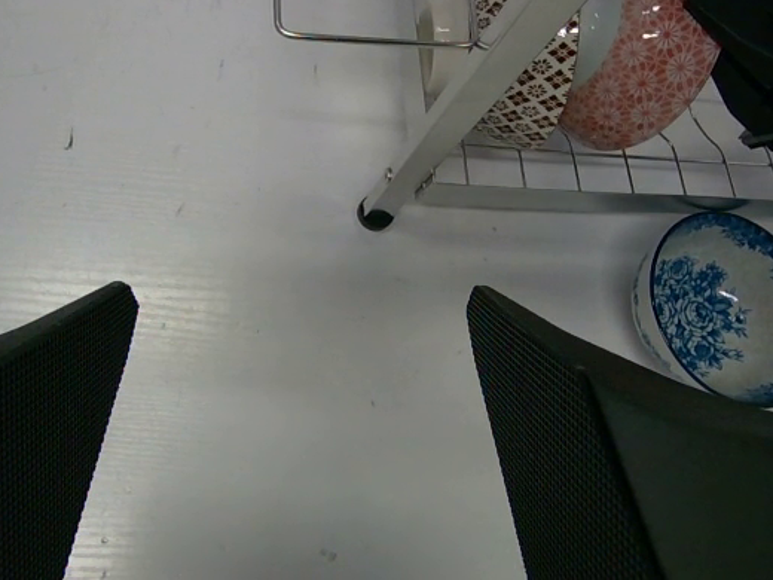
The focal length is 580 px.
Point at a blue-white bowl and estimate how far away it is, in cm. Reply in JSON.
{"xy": [715, 296], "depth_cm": 38.7}
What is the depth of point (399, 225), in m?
0.38
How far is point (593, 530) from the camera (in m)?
0.08
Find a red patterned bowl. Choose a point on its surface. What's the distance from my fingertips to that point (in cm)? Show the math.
Where the fingertips would meet: at (298, 296), depth ≈ 14.9 cm
Red patterned bowl: at (632, 88), depth ≈ 27.5 cm
Forward = object depth − fingertip depth = 27.5 − 14.9 = 12.6 cm
Right of the fingertips ≈ 15.4 cm
Down from the fingertips ≈ -8.4 cm
Straight-line distance = √(forward² + right² + down²) = √(12.6² + 15.4² + (-8.4)²) = 21.6 cm
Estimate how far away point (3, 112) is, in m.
0.35
